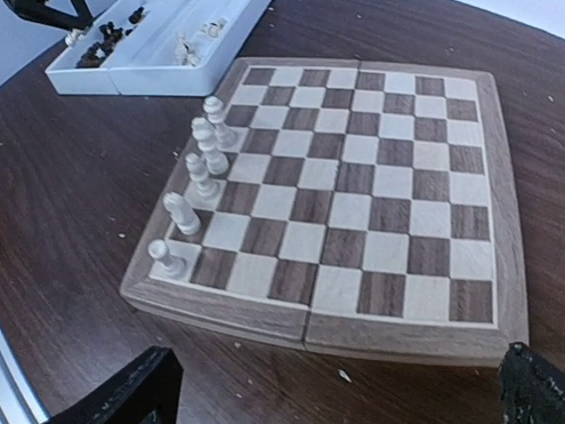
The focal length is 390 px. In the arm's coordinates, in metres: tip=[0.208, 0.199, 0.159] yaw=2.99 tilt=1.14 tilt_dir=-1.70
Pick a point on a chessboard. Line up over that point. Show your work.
Chessboard: pixel (360, 232)
Going straight down, the gripper lands at: (353, 418)
Error right in the image ~ 0.010 m
Error up in the image ~ 0.124 m
Image right, in the arm's axes = (cos(yaw), sin(yaw)) = (cos(2.99), sin(2.99)) = (-0.989, 0.151)
Image up, in the arm's axes = (-sin(yaw), cos(yaw)) = (-0.151, -0.989)
Move = error right * image right + error up * image up = 0.010 * (-0.989, 0.151) + 0.124 * (-0.151, -0.989) = (-0.029, -0.121) m
New position = tip + move = (0.208, 0.199) + (-0.029, -0.121) = (0.179, 0.078) m
Length of the move = sqrt((-0.029)**2 + (-0.121)**2) = 0.124 m
Lined up already (within 0.02 m)? 0.124 >= 0.02, so no
